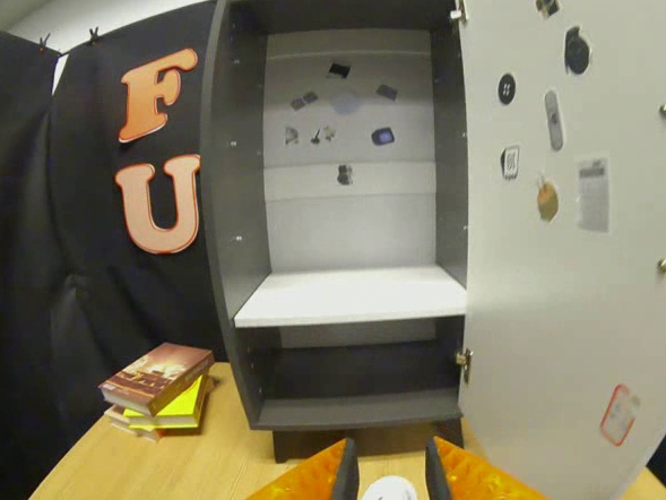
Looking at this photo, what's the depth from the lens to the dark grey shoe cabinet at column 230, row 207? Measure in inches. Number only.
21.2
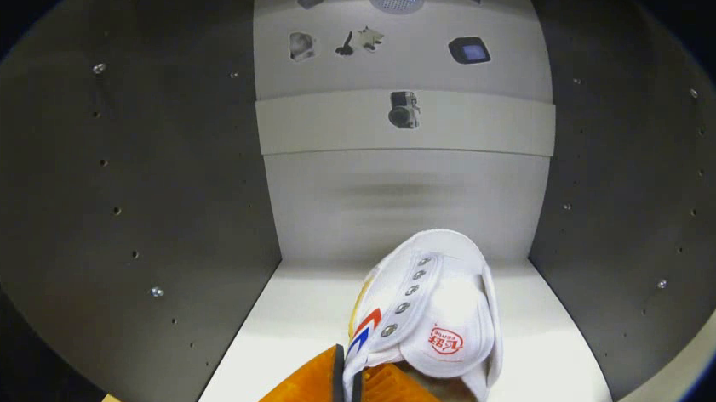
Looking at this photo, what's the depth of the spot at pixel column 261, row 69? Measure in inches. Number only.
10.7
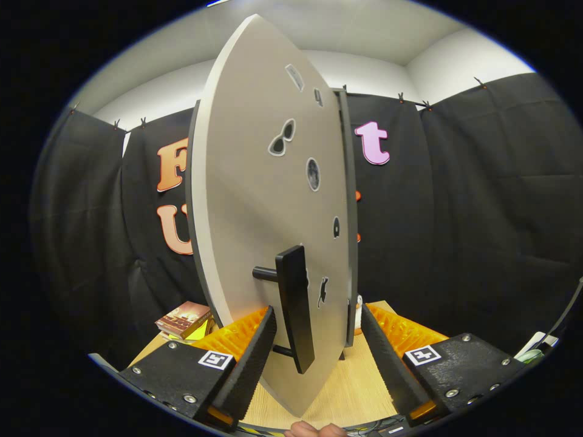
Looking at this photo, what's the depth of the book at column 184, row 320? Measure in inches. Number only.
25.9
